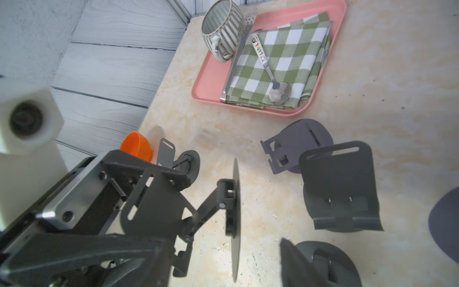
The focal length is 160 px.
From the fingertips, the distance to the spoon near (x=278, y=89) comes to twenty-seven centimetres.
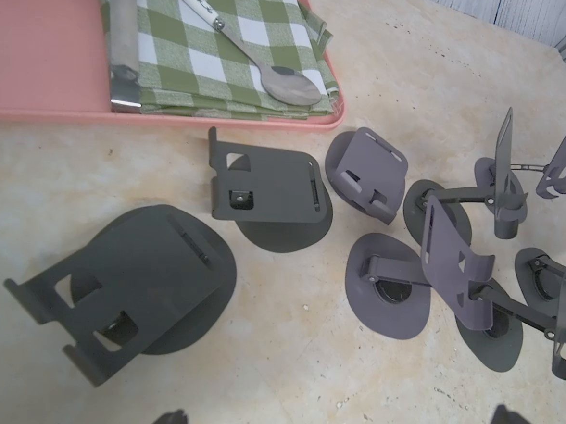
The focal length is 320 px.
From the fingertips, the distance to the spoon near (x=287, y=83) comes to twenty-five centimetres.
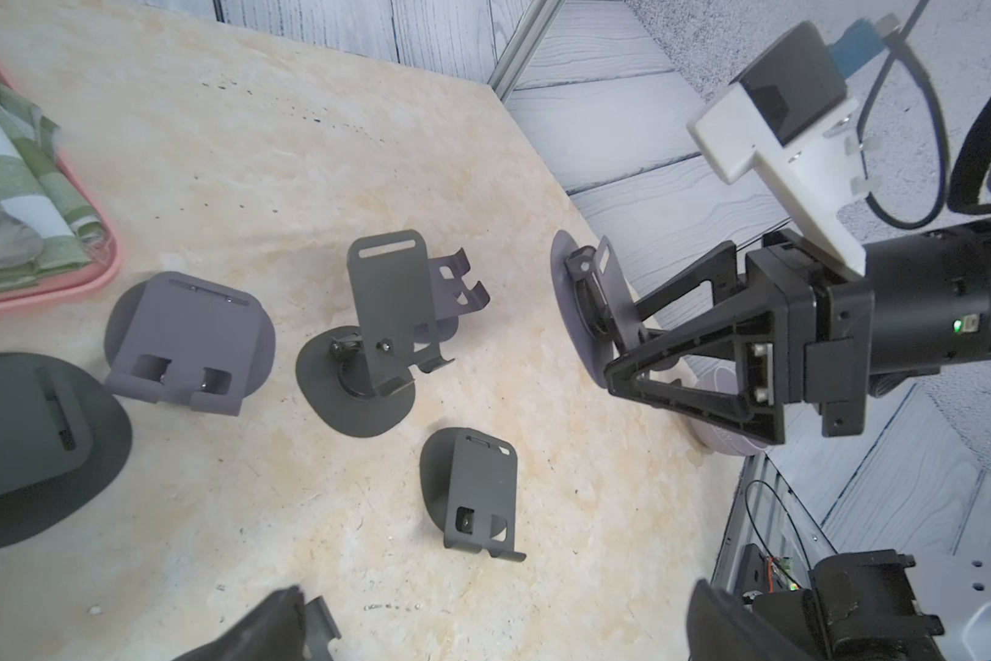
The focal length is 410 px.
From the fingertips, the distance to the purple stand near (x=568, y=278) comes to sixteen centimetres.
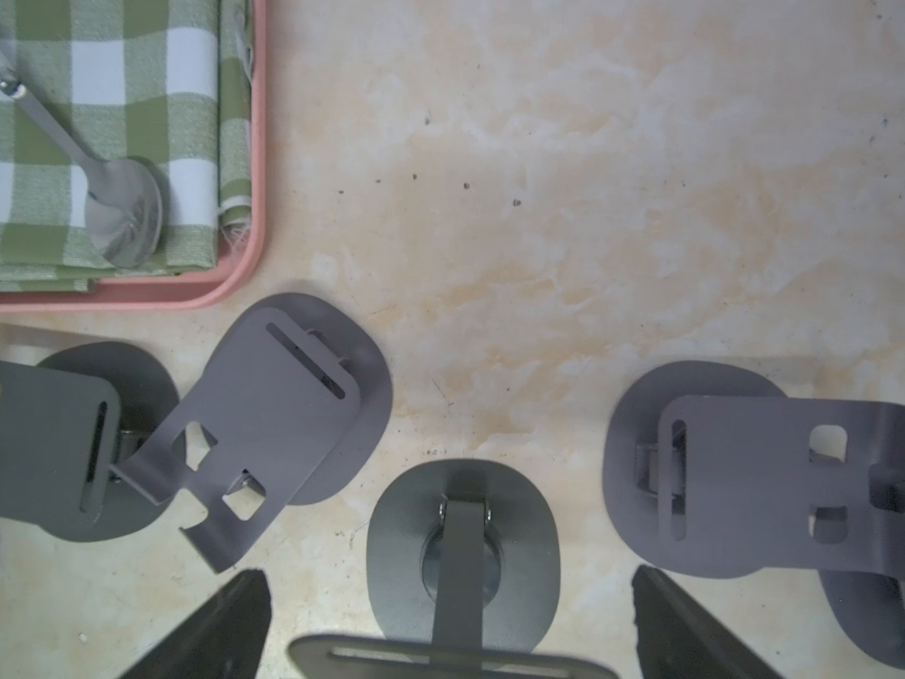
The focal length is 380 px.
From the fingertips, the distance to the raised phone stand near (x=516, y=528) comes to seven centimetres.
